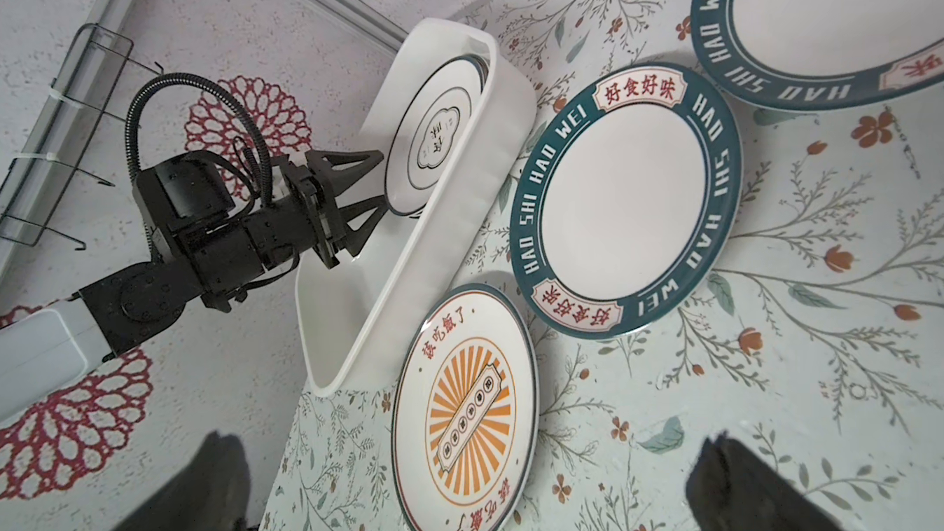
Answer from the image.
Prompt: left or right of the jaws: the lettered plate @ (632, 172)
Response: Right

Prompt: How far is the thin-ringed plate @ (464, 415) from the end of the gripper fingers? I need it in inches.
Response: 11.6 inches

Prompt: how far forward must the claw go to be level with the lettered plate @ (632, 172)
I need it in inches.
Response: 9.1 inches

